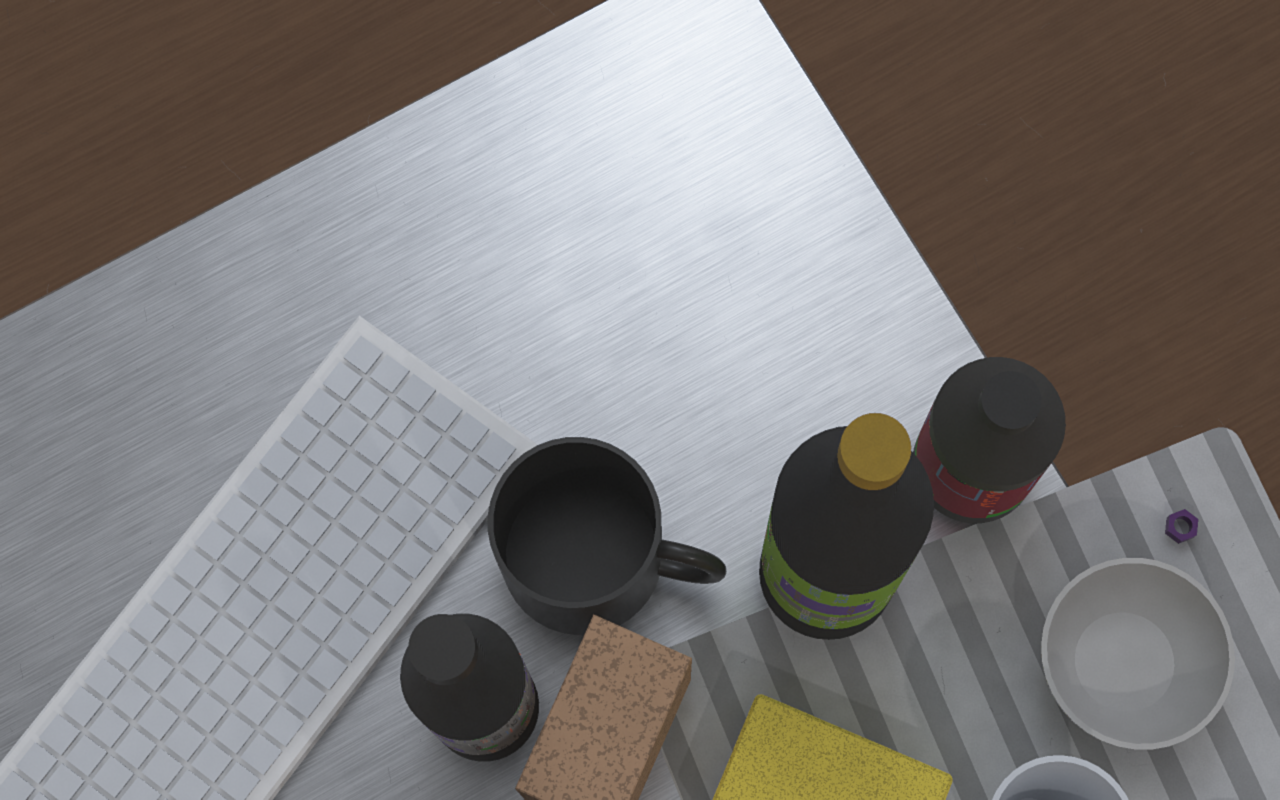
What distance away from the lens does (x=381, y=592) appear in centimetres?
119.3

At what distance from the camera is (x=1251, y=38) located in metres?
2.226

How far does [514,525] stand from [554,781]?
17.5cm

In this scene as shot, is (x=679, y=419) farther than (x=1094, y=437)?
No

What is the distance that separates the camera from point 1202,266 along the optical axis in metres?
2.165

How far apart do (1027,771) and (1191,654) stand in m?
0.150

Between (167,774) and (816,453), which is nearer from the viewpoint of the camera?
(816,453)

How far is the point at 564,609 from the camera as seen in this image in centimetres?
111.8

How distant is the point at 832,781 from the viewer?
114.7 centimetres

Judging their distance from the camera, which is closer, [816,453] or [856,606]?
[816,453]

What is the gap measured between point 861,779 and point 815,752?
0.092 ft

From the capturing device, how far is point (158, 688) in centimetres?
118.3

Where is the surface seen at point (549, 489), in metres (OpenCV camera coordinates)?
(-0.051, 0.050, 1.219)

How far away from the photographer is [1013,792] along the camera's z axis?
1.137m

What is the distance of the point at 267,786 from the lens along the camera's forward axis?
1.170m

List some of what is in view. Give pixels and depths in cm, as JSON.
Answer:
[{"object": "nut", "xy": [1188, 519], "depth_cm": 120.7}, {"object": "bottle", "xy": [844, 527], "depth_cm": 98.6}]

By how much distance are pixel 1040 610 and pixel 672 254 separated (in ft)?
0.956

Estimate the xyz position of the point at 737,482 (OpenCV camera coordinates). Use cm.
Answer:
(5.5, 4.7, 122.3)
